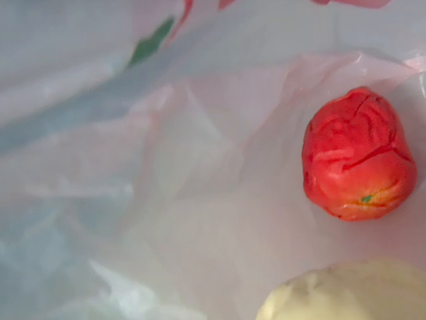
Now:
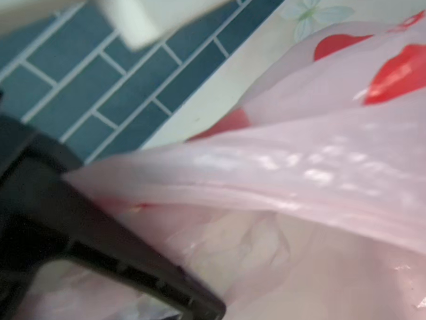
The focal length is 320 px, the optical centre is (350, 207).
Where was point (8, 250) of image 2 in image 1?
moved
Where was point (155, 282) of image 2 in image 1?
moved
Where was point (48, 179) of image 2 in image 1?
moved
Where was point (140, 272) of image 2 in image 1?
moved
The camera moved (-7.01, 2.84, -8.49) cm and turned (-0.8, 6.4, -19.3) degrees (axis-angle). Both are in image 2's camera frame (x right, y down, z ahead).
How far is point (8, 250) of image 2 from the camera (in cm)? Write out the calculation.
Match in image 1: it moved, so can't triangulate
Depth ≈ 7.2 cm
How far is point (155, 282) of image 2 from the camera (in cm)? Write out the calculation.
Match in image 1: it moved, so can't triangulate
Depth ≈ 9.8 cm
